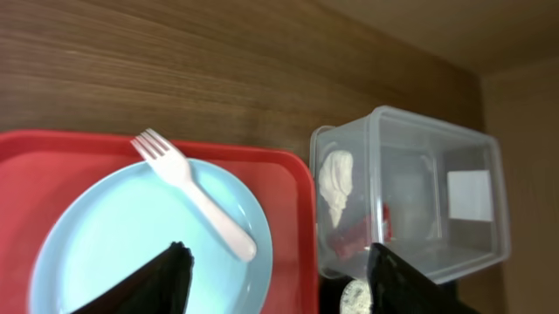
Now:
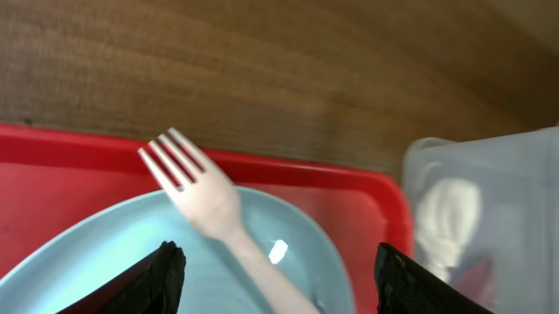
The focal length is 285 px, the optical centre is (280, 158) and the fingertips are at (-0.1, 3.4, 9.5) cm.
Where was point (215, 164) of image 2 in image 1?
[175, 147]
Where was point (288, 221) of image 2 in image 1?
[224, 179]
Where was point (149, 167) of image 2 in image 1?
[137, 148]
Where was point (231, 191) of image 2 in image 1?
[185, 161]
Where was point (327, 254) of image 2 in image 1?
[251, 200]
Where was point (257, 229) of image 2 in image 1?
[203, 184]
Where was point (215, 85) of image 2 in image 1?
[172, 103]
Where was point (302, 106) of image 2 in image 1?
[231, 112]
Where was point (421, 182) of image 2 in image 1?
[323, 155]
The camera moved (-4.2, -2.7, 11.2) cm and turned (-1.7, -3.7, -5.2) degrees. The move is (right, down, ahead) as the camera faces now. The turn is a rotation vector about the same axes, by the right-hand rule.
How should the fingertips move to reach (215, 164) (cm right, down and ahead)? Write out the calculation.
Same point in image 1: (175, 147)
Lens distortion: small
Corrected for the turn = (175, 147) rotated by (1.7, 3.7, 5.2) degrees = (197, 130)
Shift in y = 130 − 164 = -34 px
Pixels from centre = 130 − 158 = -28 px
Depth = (focal length × move down − pixels from centre × move ahead) ÷ shift = (285 × (-2.7) − (-28) × 11.2) ÷ (-34) = (-769.5 − (-313.6)) ÷ (-34) = -455.9 ÷ (-34) = 13.4 cm
Right of the camera = (x − centre x) × depth ÷ focal length = (215 − 280) × 13.4 ÷ 285 = -3.1 cm
Down from the camera = (y − centre y) × depth ÷ focal length = (164 − 158) × 13.4 ÷ 285 = 0.3 cm
Offset = (right, down, depth) − fingertips = (-3.1, 0.3, 13.4) − (-0.1, 3.4, 9.5) = (-3.0, -3.1, 3.9) cm
Between the fingers? no
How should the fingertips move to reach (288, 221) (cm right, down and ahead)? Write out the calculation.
Same point in image 1: (224, 179)
Lens distortion: small
Corrected for the turn = (224, 179) rotated by (1.7, 3.7, 5.2) degrees = (242, 166)
Shift in y = 166 − 221 = -55 px
Pixels from centre = 166 − 158 = 8 px
Depth = (focal length × move down − pixels from centre × move ahead) ÷ shift = (285 × (-2.7) − 8 × 11.2) ÷ (-55) = (-769.5 − 89.6) ÷ (-55) = -859.1 ÷ (-55) = 15.6 cm
Right of the camera = (x − centre x) × depth ÷ focal length = (288 − 280) × 15.6 ÷ 285 = 0.4 cm
Down from the camera = (y − centre y) × depth ÷ focal length = (221 − 158) × 15.6 ÷ 285 = 3.4 cm
Offset = (right, down, depth) − fingertips = (0.4, 3.4, 15.6) − (-0.1, 3.4, 9.5) = (0.5, 0.0, 6.1) cm
Between the fingers? no
